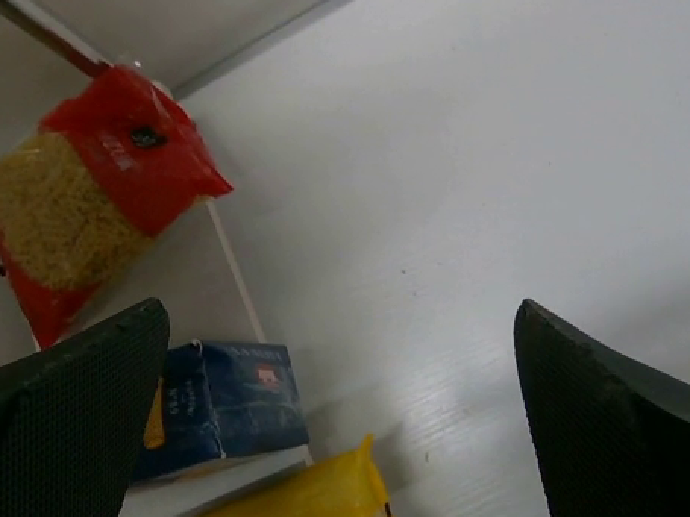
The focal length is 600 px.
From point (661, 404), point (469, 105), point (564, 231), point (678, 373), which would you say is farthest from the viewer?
point (469, 105)

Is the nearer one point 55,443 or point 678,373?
point 55,443

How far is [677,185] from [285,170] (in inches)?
13.63

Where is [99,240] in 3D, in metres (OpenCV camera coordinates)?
(-0.196, -0.015, 0.481)

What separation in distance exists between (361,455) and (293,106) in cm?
34.0

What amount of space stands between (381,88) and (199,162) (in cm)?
19.3

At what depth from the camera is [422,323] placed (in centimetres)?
51.4

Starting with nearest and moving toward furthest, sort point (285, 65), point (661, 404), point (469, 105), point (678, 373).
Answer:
point (661, 404) < point (678, 373) < point (469, 105) < point (285, 65)

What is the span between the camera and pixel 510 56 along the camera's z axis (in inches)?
21.19

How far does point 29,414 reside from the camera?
0.291 ft

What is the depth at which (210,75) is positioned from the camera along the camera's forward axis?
0.628 meters

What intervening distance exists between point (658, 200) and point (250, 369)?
352mm

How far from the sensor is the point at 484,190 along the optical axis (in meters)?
0.521

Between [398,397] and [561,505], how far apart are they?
1.325 feet

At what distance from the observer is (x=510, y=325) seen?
1.618ft

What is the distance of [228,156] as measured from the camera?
1.968 ft

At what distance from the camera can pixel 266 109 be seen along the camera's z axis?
59.9 cm

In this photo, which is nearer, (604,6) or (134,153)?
(134,153)

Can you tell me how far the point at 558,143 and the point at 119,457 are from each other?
47.5cm

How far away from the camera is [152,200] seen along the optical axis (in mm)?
476

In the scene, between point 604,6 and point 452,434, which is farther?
point 604,6

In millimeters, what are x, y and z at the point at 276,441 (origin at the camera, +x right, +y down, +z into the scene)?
(-44, 119, 393)

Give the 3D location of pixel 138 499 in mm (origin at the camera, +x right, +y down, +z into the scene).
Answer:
(-163, 190, 478)
